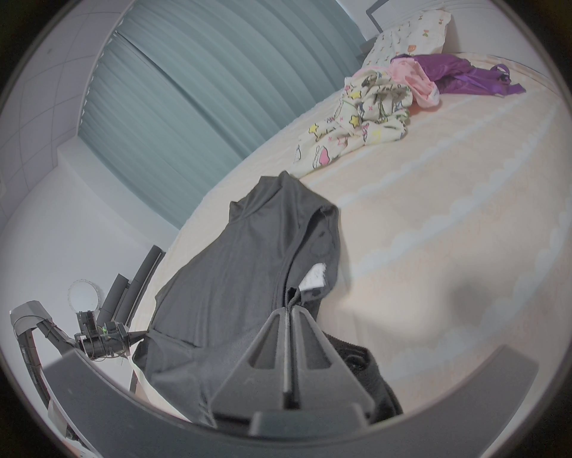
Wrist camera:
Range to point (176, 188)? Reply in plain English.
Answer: In this image, the depth of point (176, 188) is roughly 1.766 metres.
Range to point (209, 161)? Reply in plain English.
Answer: In this image, the depth of point (209, 161) is roughly 1.524 metres.
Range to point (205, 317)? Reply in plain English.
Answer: In this image, the depth of point (205, 317) is roughly 0.195 metres.
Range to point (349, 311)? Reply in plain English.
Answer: In this image, the depth of point (349, 311) is roughly 0.100 metres.
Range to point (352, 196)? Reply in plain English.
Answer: In this image, the depth of point (352, 196) is roughly 0.165 metres.
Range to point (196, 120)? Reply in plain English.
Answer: In this image, the depth of point (196, 120) is roughly 1.211 metres.
